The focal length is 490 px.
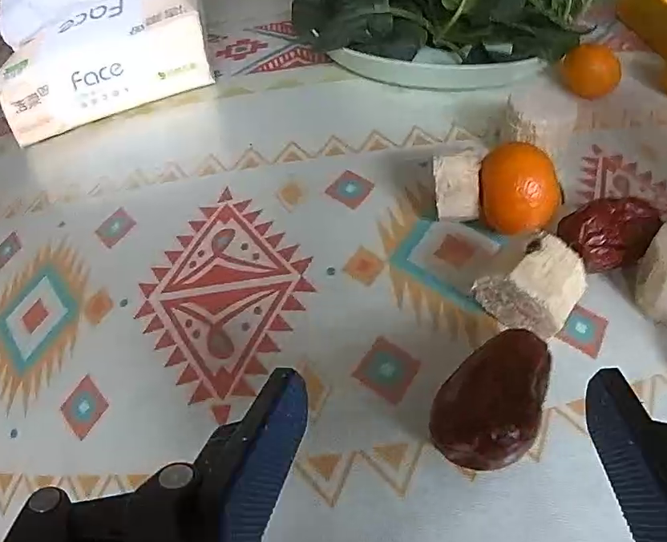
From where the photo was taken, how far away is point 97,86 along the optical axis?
0.255m

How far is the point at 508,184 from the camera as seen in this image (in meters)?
0.165

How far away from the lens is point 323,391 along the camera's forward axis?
0.514 feet

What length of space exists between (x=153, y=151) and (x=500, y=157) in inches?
7.12

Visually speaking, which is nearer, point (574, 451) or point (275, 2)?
point (574, 451)

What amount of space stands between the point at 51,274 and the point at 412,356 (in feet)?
0.542

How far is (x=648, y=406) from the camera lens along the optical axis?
13.5 centimetres

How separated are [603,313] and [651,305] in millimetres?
19

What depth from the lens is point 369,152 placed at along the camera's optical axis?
0.230 metres

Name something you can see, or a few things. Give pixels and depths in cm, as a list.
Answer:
- large red date [490,404]: 11.9 cm
- tissue box [100,59]: 24.5 cm
- patterned tablecloth [127,204]: 22.5 cm

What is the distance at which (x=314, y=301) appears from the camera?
0.588 feet

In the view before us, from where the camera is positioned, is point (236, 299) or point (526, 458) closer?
point (526, 458)

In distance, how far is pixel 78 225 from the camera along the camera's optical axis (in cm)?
22.0

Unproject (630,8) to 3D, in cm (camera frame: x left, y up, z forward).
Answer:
(-22.9, 21.5, 30.3)

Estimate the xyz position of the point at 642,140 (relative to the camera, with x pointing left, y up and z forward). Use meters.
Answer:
(-0.164, 0.071, 0.220)

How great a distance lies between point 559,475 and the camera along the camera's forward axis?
5.03 inches

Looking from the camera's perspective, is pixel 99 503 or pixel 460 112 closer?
pixel 99 503

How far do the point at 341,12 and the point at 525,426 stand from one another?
0.772ft
